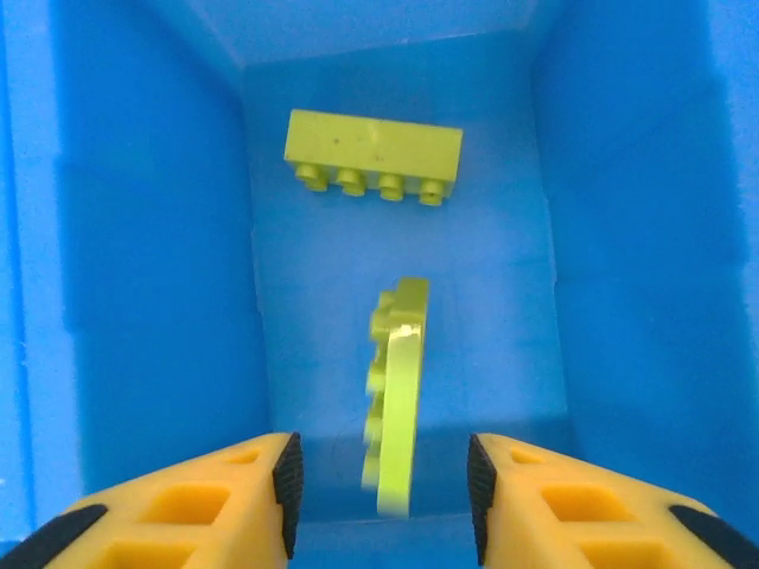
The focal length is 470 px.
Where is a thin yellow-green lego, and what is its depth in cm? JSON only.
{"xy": [396, 159], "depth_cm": 16.8}
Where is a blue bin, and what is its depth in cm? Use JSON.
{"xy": [187, 295], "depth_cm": 14.1}
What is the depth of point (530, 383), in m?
0.193
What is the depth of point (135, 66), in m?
0.125
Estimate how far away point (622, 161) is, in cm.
12.9
